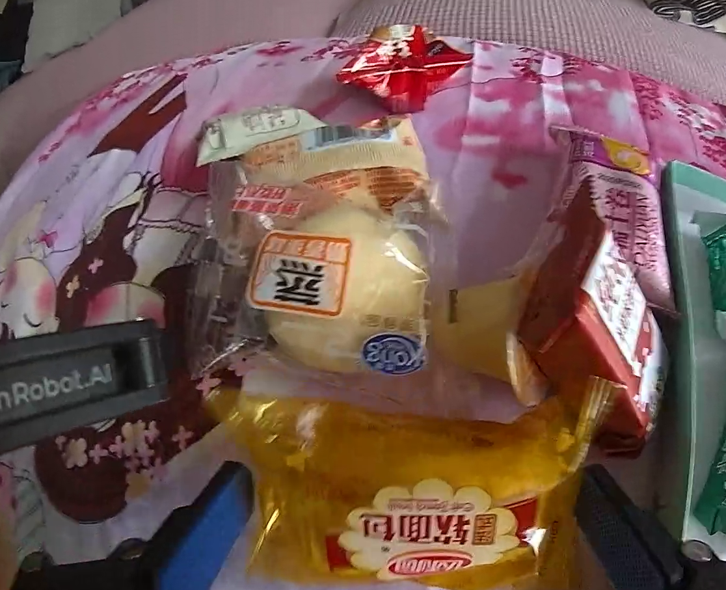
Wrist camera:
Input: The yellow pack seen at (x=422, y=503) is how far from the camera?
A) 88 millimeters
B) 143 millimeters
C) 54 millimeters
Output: A) 88 millimeters
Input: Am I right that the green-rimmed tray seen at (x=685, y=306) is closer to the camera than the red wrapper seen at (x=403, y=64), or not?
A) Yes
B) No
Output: A) Yes
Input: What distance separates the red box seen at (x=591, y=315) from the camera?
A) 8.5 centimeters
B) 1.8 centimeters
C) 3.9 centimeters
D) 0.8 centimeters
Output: A) 8.5 centimeters
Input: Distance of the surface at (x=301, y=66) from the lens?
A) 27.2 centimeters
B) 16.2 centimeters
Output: A) 27.2 centimeters
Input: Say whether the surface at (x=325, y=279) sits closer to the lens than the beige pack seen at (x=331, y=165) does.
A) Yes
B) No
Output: A) Yes
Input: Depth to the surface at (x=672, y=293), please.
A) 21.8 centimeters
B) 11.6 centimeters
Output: B) 11.6 centimeters
